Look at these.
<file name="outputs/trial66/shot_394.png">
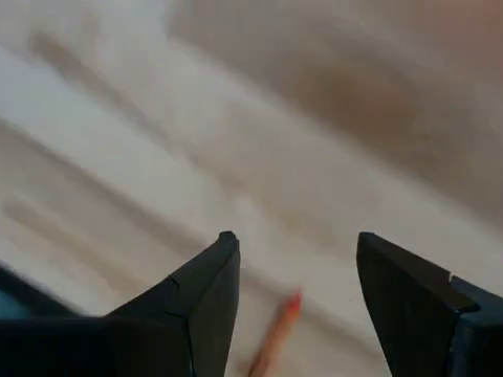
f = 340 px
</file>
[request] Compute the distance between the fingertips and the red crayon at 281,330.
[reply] about 116 millimetres
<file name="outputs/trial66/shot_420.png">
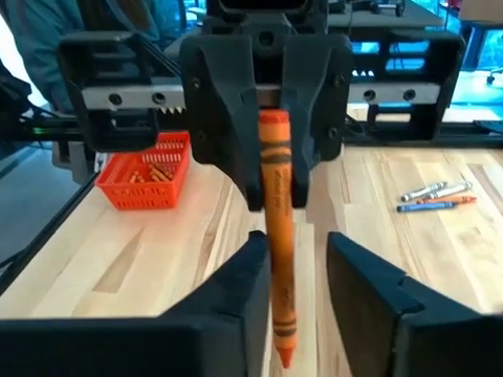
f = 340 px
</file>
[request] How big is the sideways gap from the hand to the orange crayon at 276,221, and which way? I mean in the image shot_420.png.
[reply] 9 millimetres to the left
